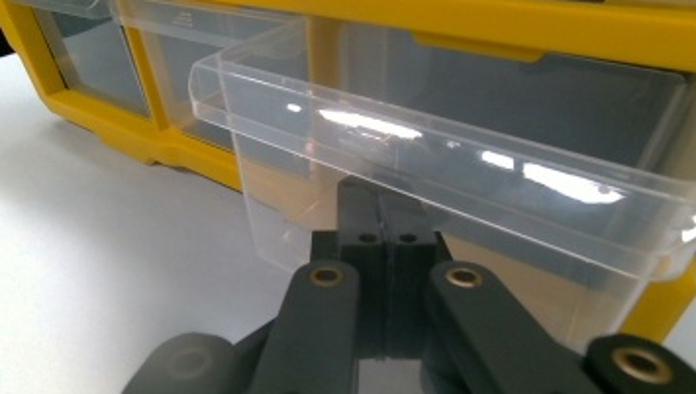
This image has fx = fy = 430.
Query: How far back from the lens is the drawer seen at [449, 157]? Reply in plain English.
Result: In this image, the depth of the drawer seen at [449, 157] is roughly 7.5 cm.
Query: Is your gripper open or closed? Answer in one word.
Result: Closed
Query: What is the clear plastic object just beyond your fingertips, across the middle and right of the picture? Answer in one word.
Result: Drawer
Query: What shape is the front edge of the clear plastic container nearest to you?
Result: a long, straight lip
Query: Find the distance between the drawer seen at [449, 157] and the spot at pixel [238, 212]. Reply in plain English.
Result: In the real scene, the drawer seen at [449, 157] and the spot at pixel [238, 212] are separated by 17.3 cm, point to point.
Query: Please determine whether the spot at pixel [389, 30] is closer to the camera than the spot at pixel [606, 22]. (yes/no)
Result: no
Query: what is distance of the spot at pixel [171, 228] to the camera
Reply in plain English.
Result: The camera is separated from the spot at pixel [171, 228] by 22.1 cm.
